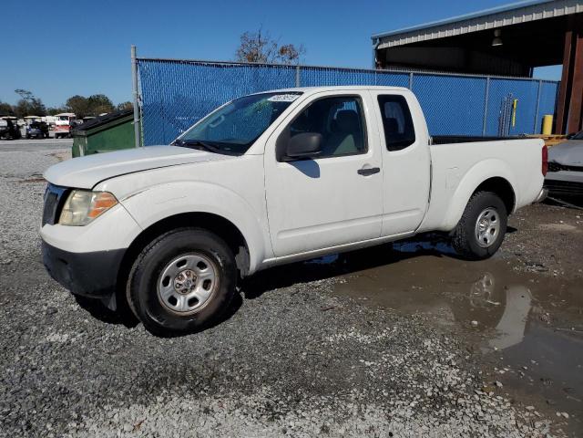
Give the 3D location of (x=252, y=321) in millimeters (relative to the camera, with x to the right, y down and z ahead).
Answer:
(-308, 815, 3842)

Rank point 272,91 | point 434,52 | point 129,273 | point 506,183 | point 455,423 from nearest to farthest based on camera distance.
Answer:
point 455,423
point 129,273
point 272,91
point 506,183
point 434,52

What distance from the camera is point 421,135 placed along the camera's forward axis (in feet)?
15.2

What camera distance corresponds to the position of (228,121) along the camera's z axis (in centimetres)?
444

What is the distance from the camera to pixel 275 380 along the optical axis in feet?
9.87

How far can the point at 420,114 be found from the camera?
4.74 m

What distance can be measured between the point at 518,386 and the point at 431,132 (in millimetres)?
10733

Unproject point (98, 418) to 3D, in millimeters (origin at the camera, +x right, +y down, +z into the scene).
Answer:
(-1055, 1090, 2645)

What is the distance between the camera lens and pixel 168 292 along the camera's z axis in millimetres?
3447

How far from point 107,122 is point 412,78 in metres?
7.25

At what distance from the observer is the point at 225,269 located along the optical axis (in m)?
3.63

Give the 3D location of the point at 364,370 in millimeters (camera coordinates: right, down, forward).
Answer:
(474, 980, 3121)

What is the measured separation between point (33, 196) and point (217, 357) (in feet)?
26.3

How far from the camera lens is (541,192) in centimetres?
584

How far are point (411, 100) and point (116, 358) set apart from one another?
3.49m

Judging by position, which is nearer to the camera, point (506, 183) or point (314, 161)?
point (314, 161)

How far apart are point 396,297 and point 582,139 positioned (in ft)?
21.7

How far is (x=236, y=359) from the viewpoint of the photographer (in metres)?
3.27

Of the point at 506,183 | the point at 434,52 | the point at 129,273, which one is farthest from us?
the point at 434,52

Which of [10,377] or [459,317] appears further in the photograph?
[459,317]

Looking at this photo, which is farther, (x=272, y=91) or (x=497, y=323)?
(x=272, y=91)

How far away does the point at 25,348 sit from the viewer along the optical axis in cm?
338

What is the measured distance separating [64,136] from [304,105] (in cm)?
4934
